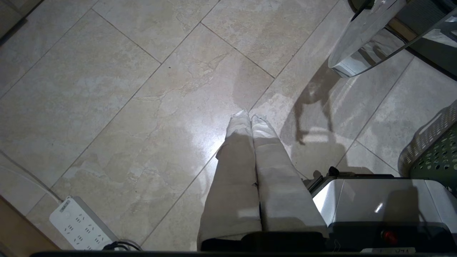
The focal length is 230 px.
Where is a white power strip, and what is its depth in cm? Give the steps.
Location: (80, 226)
Opposite edges: (68, 241), (96, 215)
Span in the image = sqrt((96 - 68)**2 + (241 - 215)**2) = 38 px
True span ~ 11.4 cm
Distance from the camera = focal length * true span / span in the image = 230 * 11.4 / 38 = 69.0 cm
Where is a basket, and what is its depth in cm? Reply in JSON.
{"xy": [435, 156], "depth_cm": 66.8}
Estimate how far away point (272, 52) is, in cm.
81.5
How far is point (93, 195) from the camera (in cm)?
76.0
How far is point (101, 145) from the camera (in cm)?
78.3
